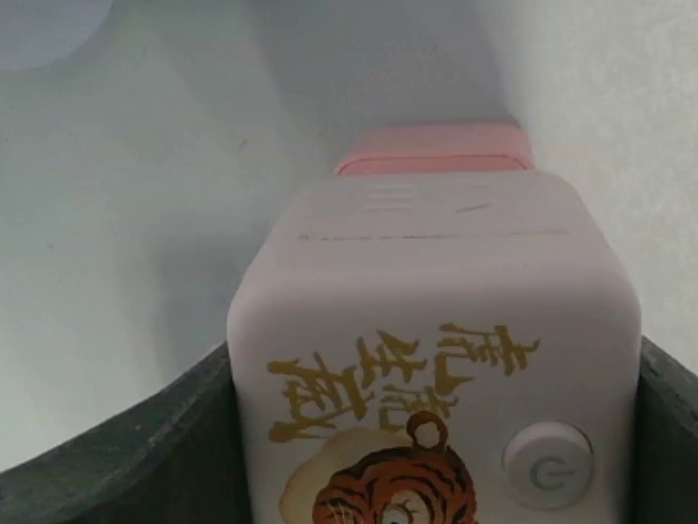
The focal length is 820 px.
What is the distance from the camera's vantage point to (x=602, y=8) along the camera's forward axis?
0.571 ft

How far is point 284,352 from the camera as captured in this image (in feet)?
0.358

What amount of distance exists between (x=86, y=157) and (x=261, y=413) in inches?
4.88

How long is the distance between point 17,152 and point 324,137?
0.079 meters

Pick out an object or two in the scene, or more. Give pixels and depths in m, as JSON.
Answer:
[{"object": "white cube plug", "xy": [439, 441], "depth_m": 0.110}]

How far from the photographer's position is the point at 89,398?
24.5cm

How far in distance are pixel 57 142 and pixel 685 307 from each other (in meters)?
0.164

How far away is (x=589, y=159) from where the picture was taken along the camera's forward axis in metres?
0.189

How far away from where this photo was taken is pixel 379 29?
0.186 metres

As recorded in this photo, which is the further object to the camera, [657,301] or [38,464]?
[657,301]

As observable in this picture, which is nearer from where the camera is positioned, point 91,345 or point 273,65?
point 273,65

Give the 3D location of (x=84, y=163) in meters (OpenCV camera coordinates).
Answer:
(-0.066, -0.025, 0.214)

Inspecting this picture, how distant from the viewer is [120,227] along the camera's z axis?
0.220m

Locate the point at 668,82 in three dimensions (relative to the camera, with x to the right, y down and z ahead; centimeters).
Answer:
(7.3, -4.1, 17.8)

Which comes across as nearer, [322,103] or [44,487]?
[44,487]

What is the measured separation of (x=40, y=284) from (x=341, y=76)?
0.103 m

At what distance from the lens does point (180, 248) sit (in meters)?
0.219

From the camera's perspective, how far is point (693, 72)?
0.176m
